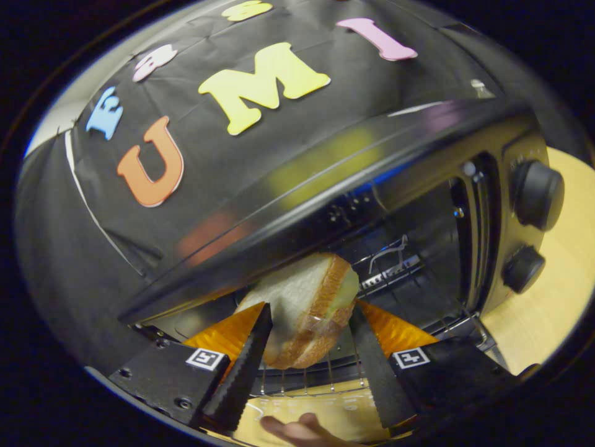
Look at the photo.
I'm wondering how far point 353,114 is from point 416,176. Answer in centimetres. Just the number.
52
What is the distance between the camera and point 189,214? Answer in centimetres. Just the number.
60
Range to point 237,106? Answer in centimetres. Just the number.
49
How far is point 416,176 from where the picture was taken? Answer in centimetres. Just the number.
6
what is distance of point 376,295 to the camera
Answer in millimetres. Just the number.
211
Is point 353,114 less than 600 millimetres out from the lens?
Yes.
